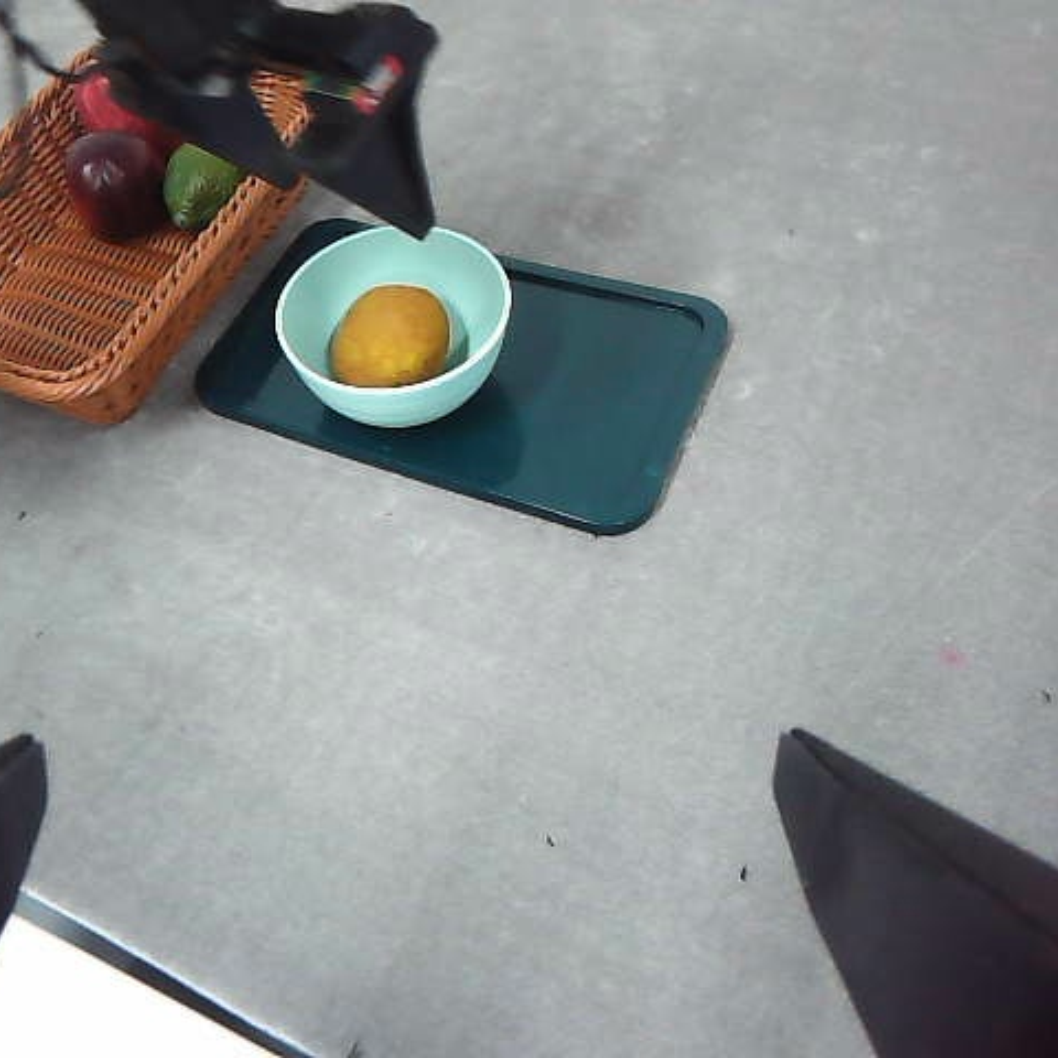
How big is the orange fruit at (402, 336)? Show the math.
Physical size ≈ 6.1 cm
Edge pixels: (333, 336), (450, 336)
Size in the image = 450 − 333 = 117 px
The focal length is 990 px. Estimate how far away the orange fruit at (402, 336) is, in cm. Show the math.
Depth = focal length × physical size / size in the image = 990 × 6.1 / 117 = 51.6 cm
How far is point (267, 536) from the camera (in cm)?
50.2
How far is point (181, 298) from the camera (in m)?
0.534
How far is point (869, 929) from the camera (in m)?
0.101
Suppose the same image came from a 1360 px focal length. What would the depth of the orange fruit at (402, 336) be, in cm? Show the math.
Depth = focal length × physical size / size in the image = 1360 × 6.1 / 117 = 70.9 cm
